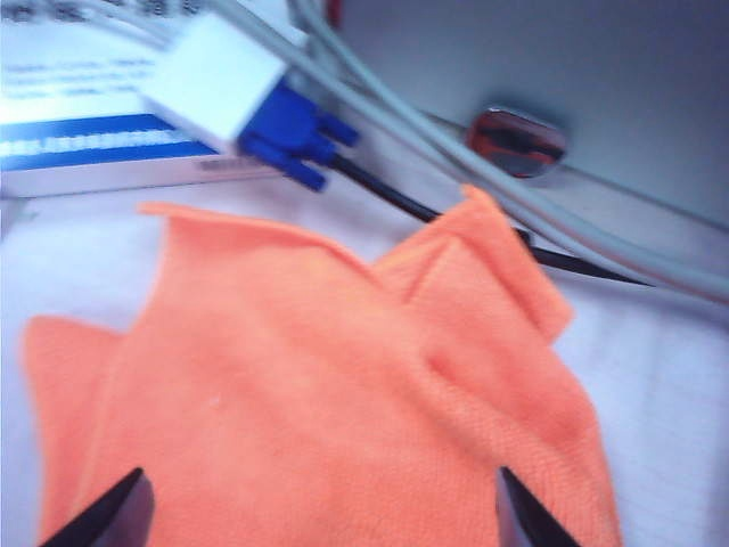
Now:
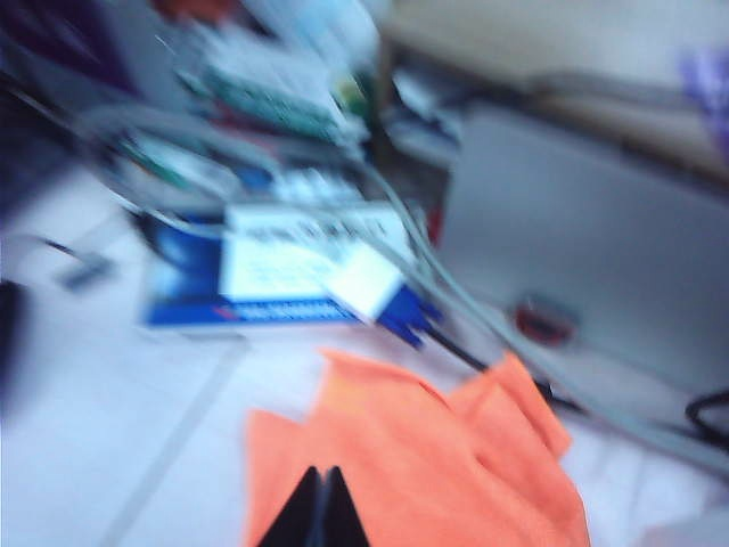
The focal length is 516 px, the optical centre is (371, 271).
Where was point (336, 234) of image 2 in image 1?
[162, 2]
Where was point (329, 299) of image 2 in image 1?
[153, 116]
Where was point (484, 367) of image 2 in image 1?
[431, 213]
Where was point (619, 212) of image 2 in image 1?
out of view
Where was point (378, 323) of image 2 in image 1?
[244, 150]
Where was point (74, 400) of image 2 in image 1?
out of view
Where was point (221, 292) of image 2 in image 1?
out of view
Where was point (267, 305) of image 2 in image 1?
[40, 136]
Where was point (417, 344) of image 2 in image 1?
[316, 184]
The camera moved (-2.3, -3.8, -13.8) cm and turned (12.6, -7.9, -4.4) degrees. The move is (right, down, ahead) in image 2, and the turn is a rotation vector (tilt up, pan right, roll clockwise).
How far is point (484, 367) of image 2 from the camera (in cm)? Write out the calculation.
Same point in image 1: (431, 213)
Lens distortion: small
Without the rotation = (431, 213) rotated by (-12.6, 7.9, 4.4) degrees = (505, 335)
Parallax in y = 335 - 367 = -32 px
Pixels from centre = 335 - 271 = 64 px
Depth = (focal length * move down - pixels from centre * move ahead) / parallax = (516 * (-3.8) - 64 * (-13.8)) / (-32) = (-1960.8 - (-883.2)) / (-32) = -1077.6 / (-32) = 33.7 cm
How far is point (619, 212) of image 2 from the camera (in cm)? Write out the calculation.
Same point in image 1: out of view, so can't triangulate
Estimated depth ~ 25.8 cm
